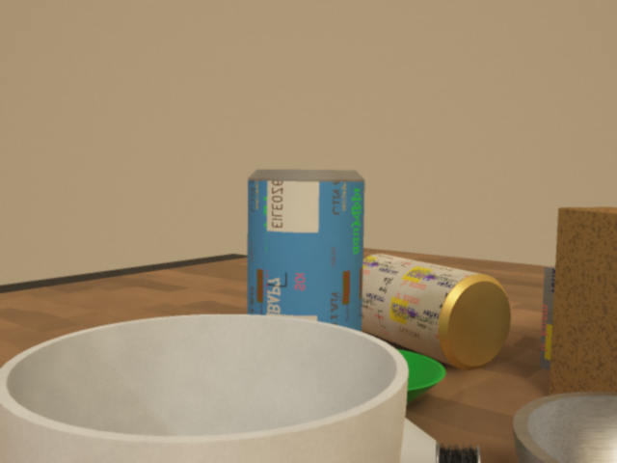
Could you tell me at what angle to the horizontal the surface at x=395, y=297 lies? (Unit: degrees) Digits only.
71
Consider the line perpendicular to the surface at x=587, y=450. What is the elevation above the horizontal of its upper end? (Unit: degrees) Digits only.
29
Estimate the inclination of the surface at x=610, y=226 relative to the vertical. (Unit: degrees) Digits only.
0
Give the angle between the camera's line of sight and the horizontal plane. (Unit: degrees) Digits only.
5
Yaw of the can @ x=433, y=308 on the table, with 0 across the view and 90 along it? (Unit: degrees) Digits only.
60
